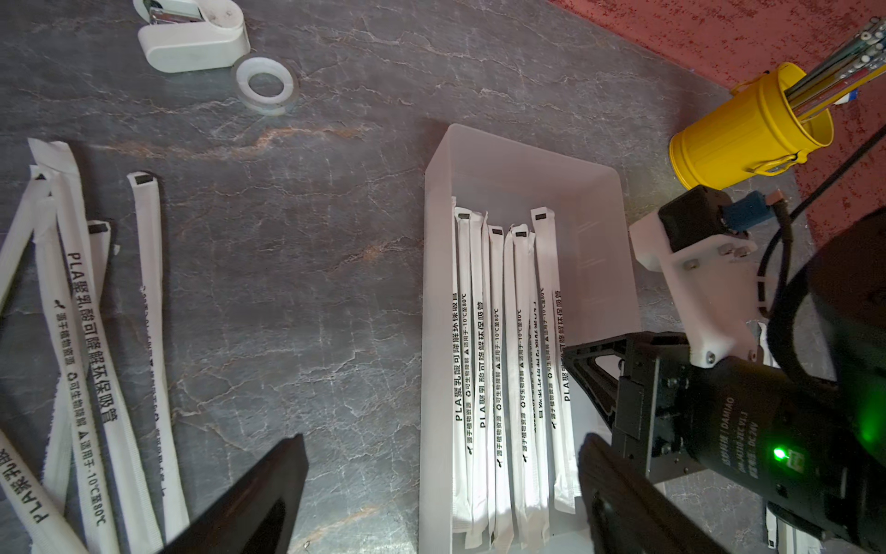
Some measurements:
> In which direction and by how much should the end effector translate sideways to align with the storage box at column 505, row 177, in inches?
To line the gripper up with the storage box at column 505, row 177, it needs to move 2.5 inches to the right.
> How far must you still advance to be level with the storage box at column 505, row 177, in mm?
In the gripper's forward direction, the gap from the tips to the storage box at column 505, row 177 measures 242 millimetres.
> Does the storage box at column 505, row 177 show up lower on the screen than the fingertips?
No.
